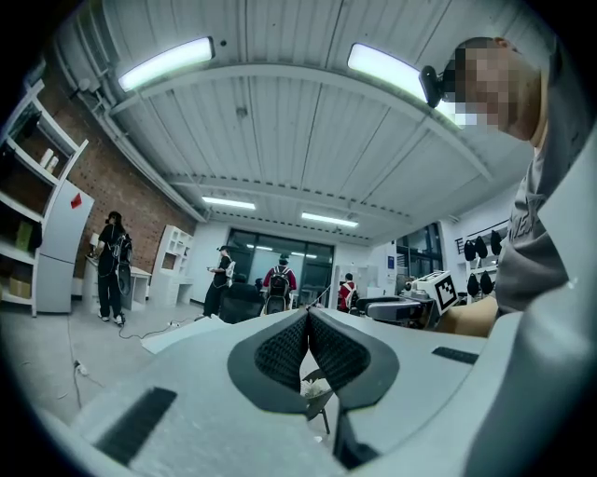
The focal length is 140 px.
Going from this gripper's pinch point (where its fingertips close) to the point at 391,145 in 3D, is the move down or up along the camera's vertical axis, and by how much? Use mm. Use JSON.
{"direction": "up", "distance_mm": 1234}

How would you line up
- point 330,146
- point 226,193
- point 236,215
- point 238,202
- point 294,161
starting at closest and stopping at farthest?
point 330,146 < point 294,161 < point 238,202 < point 226,193 < point 236,215

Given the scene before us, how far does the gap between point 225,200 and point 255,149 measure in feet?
4.315

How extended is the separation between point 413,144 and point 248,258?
4678 mm

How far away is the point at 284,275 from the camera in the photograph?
2.337 meters

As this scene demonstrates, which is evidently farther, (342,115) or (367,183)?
(367,183)

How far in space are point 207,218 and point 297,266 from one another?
325.7 centimetres

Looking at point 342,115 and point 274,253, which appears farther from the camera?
point 274,253

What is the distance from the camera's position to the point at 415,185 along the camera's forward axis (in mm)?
1938

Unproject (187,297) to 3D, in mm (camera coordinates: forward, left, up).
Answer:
(3057, 3197, -1611)

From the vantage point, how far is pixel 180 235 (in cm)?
302.1

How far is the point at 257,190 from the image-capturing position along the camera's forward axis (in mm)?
2492

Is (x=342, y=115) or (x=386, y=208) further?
(x=386, y=208)

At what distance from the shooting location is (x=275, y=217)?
4010 millimetres

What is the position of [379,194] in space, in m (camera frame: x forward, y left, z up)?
(2.372, -1.391, 0.831)

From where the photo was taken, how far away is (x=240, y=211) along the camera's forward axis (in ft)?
12.690

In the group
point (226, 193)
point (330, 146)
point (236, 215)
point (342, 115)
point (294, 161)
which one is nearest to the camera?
point (342, 115)

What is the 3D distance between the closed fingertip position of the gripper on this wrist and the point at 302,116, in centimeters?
186.5

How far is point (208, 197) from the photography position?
101.18 inches

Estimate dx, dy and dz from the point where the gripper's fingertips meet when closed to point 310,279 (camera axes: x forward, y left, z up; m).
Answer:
(4.264, -0.192, -1.219)

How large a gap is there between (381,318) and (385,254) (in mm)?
5216

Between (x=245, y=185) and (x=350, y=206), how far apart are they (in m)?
2.058

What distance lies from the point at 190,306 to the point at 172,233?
194.0 centimetres

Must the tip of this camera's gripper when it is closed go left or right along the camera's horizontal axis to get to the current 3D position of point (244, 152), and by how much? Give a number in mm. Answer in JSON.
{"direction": "left", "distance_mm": 904}

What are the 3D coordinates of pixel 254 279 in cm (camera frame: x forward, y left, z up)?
(411.4, 152.4, -126.2)

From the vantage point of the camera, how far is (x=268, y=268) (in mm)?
4285

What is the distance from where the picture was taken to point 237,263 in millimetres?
4202
